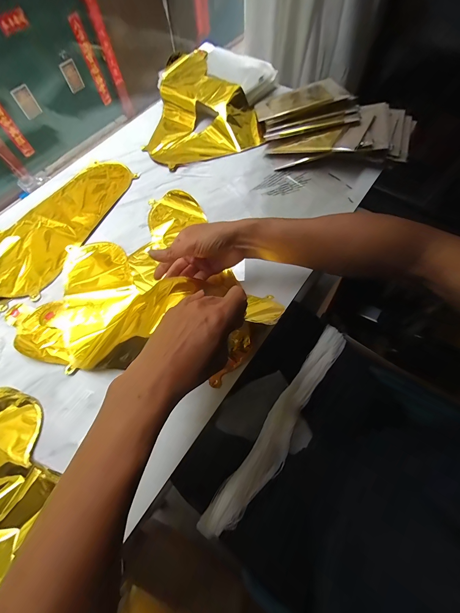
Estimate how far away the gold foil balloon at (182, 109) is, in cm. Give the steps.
Opposite edges: (143, 149), (256, 117)
True size ~ 29.5 cm
Size in pixels = sqrt((256 - 143)**2 + (149 - 117)**2) = 117 px
Focal length ~ 260 px
Distance = focal length * true size / size in pixels = 260 * 29.5 / 117 = 65.6 cm
